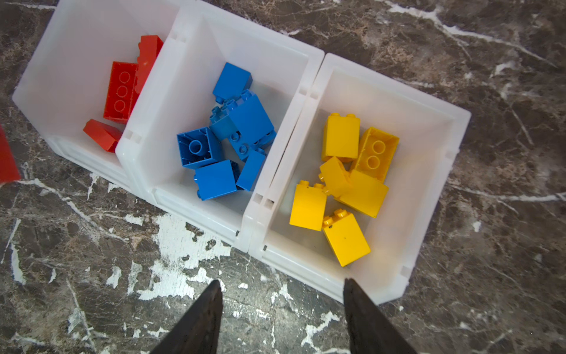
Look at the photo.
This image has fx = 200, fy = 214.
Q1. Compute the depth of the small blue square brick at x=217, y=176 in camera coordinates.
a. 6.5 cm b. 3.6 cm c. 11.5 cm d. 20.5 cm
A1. d.

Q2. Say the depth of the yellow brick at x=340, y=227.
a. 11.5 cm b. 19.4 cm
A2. b.

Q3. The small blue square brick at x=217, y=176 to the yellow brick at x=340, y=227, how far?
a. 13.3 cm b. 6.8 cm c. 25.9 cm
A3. a.

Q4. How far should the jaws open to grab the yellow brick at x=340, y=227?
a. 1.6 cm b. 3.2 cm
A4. b.

